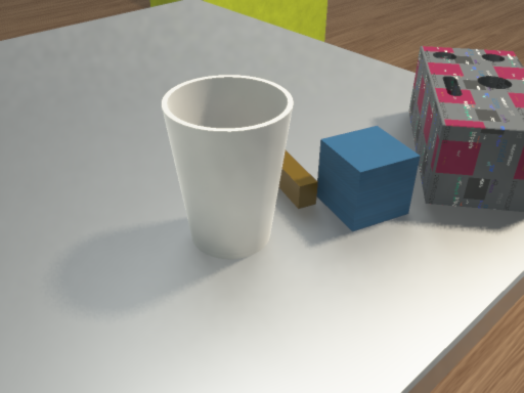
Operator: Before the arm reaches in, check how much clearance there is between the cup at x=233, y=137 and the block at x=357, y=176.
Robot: 0.042 m
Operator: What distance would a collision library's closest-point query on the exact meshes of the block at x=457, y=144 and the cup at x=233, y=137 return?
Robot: 0.109 m
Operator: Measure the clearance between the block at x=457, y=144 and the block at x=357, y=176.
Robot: 0.019 m
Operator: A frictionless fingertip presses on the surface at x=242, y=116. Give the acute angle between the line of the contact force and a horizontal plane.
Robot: 7 degrees
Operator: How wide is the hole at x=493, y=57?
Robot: 0.019 m
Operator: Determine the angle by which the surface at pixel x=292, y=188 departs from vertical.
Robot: 1 degree
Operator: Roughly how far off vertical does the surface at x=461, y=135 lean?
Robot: 0 degrees
